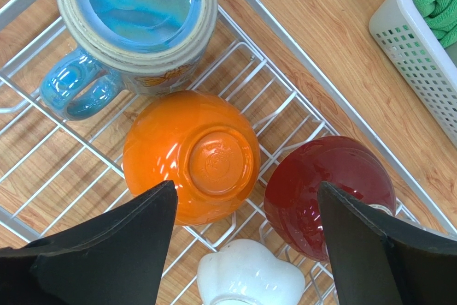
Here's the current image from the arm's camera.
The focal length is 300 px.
If the robot grabbed at the view's centre and missed the light-blue mug, which way should the next attempt move, left or right?
left
Is the statement 'the light-blue mug is to the right of the gripper, as the camera sees it' true or false?
false
Suppose the dark red bowl at pixel (333,159) gets nudged to the right in the picture; would it end up more centred?
no
Would a small pan to the left move the dark red bowl at pixel (333,159) closer to the edge of the picture?
yes
